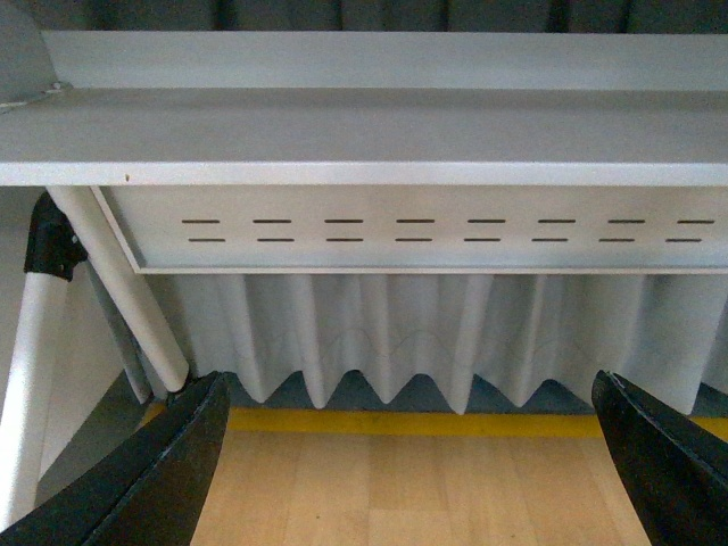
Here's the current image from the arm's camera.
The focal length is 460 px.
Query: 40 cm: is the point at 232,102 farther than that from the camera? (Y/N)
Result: Y
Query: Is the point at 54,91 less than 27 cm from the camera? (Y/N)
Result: N
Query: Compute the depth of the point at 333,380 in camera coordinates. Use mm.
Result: Close to 812 mm.
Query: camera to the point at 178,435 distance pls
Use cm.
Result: I'd say 7.7 cm.
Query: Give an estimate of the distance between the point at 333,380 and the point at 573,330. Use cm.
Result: About 41.9 cm, straight-line.
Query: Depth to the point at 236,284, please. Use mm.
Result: Its depth is about 674 mm.
